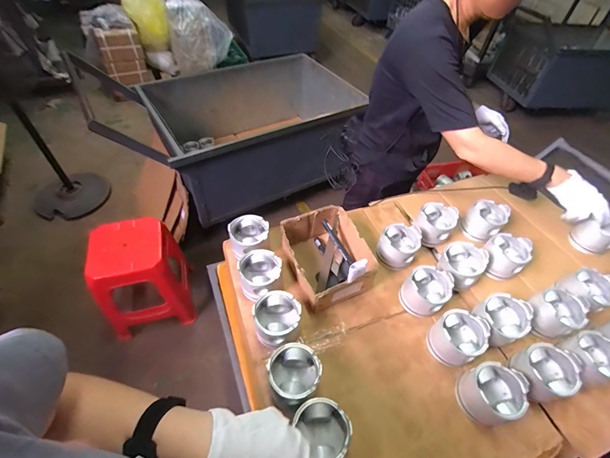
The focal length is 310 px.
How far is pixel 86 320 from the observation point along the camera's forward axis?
148.0cm

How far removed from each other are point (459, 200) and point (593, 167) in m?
0.57

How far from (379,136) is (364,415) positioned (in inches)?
31.36

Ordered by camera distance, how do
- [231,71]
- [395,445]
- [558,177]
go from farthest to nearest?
[231,71] → [558,177] → [395,445]

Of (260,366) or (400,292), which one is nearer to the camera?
(260,366)

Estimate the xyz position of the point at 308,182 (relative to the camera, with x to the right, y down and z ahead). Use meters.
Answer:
(0.022, -0.264, 1.794)

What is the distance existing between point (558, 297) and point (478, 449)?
1.202ft

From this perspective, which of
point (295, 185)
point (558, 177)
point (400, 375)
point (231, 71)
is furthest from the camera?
point (231, 71)

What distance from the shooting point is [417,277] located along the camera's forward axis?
27.38 inches

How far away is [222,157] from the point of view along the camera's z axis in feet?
5.07

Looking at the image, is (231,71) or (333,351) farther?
(231,71)

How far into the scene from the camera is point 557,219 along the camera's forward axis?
0.90 m

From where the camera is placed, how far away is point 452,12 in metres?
0.77

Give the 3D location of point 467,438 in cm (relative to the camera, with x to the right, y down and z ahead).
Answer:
(29.3, 37.8, 56.8)

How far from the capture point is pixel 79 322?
4.838 feet

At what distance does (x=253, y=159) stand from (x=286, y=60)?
38.51 inches

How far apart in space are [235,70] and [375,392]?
2082 millimetres

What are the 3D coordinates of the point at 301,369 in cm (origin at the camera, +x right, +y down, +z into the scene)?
(-0.6, 26.5, 59.4)

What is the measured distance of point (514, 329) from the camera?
62.9 centimetres

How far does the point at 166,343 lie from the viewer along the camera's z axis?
1575 mm

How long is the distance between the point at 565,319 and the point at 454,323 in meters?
0.24

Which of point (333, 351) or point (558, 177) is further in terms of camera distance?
point (558, 177)

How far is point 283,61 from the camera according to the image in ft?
6.98
